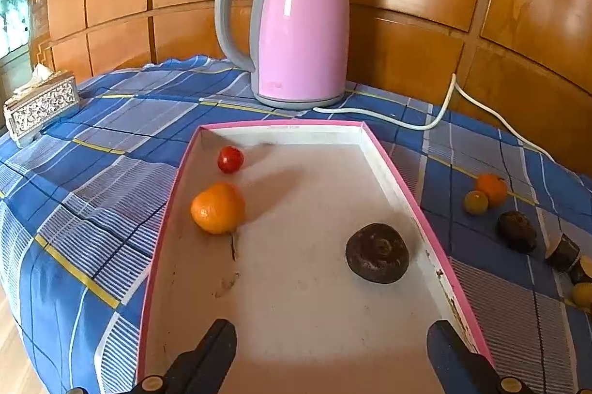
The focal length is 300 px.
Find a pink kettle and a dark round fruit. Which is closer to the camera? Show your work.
Pink kettle: at (299, 19), depth ≈ 30.5 cm
Dark round fruit: at (377, 252), depth ≈ 19.7 cm
Depths: 19.7 < 30.5
Answer: dark round fruit
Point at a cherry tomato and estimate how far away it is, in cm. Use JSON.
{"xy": [229, 158], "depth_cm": 26.4}
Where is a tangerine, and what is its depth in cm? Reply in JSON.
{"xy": [218, 207], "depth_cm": 20.0}
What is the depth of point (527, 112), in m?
0.44
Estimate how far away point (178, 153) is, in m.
0.30
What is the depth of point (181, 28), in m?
0.53
